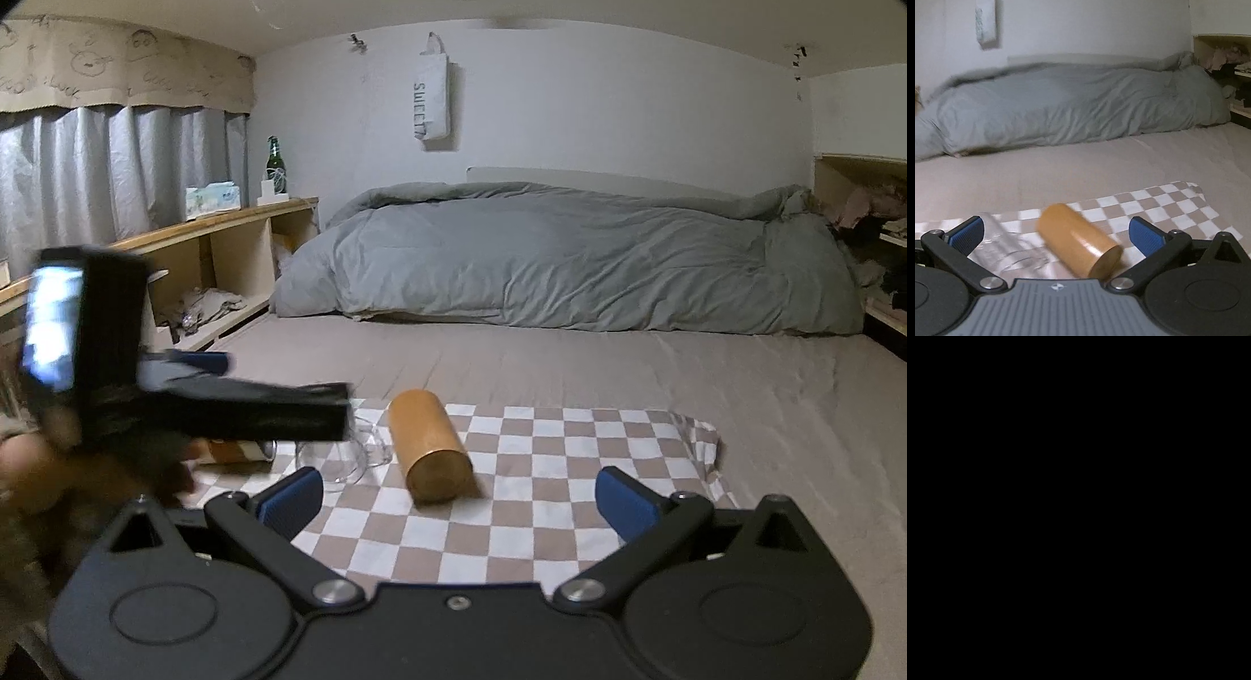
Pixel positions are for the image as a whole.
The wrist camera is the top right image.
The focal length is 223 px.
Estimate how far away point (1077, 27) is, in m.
1.18
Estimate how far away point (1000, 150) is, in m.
0.95
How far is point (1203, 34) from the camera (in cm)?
119.5
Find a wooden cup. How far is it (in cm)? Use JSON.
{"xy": [1078, 242], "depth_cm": 27.7}
